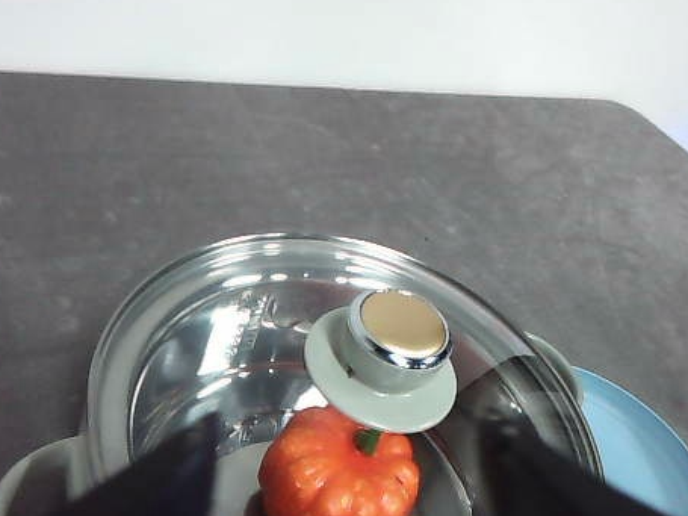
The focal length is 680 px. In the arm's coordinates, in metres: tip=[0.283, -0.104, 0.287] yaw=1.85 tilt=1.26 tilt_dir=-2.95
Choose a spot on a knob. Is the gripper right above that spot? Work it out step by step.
Knob: at (389, 351)
Going straight down, the gripper lands: below the picture
Offset right in the picture: about 0.037 m
Offset up in the picture: about 0.111 m
Picture right, in the arm's axes = (cos(yaw), sin(yaw)) = (cos(1.85), sin(1.85)) = (-0.276, 0.961)
Picture up, in the arm's axes = (-sin(yaw), cos(yaw)) = (-0.961, -0.276)
Move = offset right * picture right + offset up * picture up = 0.037 * (-0.276, 0.961) + 0.111 * (-0.961, -0.276) = (-0.117, 0.005) m
New position = tip + move = (0.283, -0.104) + (-0.117, 0.005) = (0.166, -0.099) m
Distance to move = sqrt((-0.117)^2 + 0.005^2) = 0.117 m
Lined up (within 0.02 m)? 0.117 >= 0.02, so no
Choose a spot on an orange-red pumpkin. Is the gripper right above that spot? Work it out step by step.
Orange-red pumpkin: at (337, 483)
Going straight down, the gripper lands: below the picture
Offset right in the picture: about 0.040 m
Offset up in the picture: about 0.109 m
Picture right, in the arm's axes = (cos(yaw), sin(yaw)) = (cos(1.85), sin(1.85)) = (-0.276, 0.961)
Picture up, in the arm's axes = (-sin(yaw), cos(yaw)) = (-0.961, -0.276)
Move = offset right * picture right + offset up * picture up = 0.040 * (-0.276, 0.961) + 0.109 * (-0.961, -0.276) = (-0.116, 0.008) m
New position = tip + move = (0.283, -0.104) + (-0.116, 0.008) = (0.167, -0.096) m
Distance to move = sqrt((-0.116)^2 + 0.008^2) = 0.116 m
Lined up (within 0.02 m)? 0.116 >= 0.02, so no
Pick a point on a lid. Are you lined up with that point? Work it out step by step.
Lid: at (233, 339)
Going straight down, the gripper lands: below the picture
Offset right in the picture: about -0.022 m
Offset up in the picture: about 0.189 m
Picture right, in the arm's axes = (cos(yaw), sin(yaw)) = (cos(1.85), sin(1.85)) = (-0.276, 0.961)
Picture up, in the arm's axes = (-sin(yaw), cos(yaw)) = (-0.961, -0.276)
Move = offset right * picture right + offset up * picture up = -0.022 * (-0.276, 0.961) + 0.189 * (-0.961, -0.276) = (-0.176, -0.073) m
New position = tip + move = (0.283, -0.104) + (-0.176, -0.073) = (0.107, -0.177) m
Distance to move = sqrt((-0.176)^2 + (-0.073)^2) = 0.191 m
Lined up (within 0.02 m)? 0.191 >= 0.02, so no
